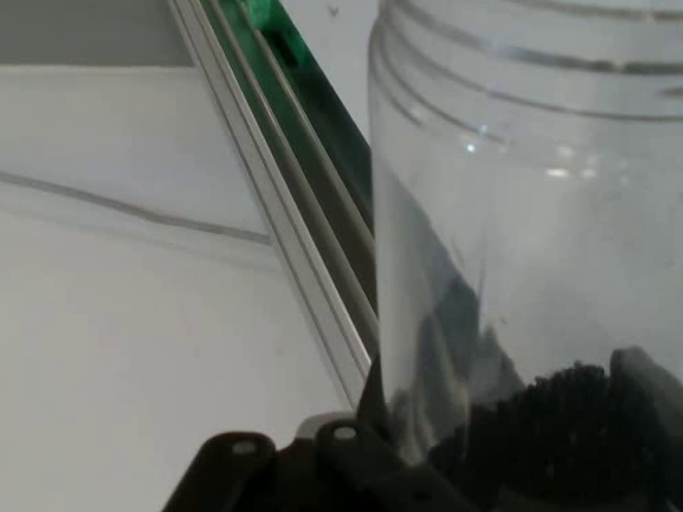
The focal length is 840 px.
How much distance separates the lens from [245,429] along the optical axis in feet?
1.91

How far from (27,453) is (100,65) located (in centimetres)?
43.5

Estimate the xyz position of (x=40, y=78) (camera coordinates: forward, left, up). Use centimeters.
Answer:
(80.1, 28.3, 16.8)

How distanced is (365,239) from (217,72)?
0.27 metres

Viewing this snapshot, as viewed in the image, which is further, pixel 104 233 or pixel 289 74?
pixel 289 74

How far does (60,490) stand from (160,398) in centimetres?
8.9

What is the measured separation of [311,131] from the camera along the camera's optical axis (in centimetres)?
71.6

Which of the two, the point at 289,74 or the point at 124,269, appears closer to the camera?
the point at 124,269

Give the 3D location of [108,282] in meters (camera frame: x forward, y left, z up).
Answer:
(0.648, 0.178, -0.020)

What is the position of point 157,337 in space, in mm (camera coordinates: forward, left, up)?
(621, 135, -60)

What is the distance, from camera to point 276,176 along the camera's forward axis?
670 millimetres

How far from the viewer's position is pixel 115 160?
0.74m

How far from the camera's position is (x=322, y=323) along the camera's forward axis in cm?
60.6

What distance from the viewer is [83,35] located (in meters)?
0.87

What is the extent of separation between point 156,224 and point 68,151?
11.2 cm

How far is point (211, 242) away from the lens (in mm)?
699

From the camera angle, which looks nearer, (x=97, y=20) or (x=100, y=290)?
(x=100, y=290)

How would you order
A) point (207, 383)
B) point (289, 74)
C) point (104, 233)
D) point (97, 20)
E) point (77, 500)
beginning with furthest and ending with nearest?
1. point (97, 20)
2. point (289, 74)
3. point (104, 233)
4. point (207, 383)
5. point (77, 500)

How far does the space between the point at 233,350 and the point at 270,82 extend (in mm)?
264

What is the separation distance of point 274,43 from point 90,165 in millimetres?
214

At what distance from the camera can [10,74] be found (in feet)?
2.61

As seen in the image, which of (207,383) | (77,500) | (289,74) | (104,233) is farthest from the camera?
(289,74)

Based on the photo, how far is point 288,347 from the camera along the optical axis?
0.64 meters
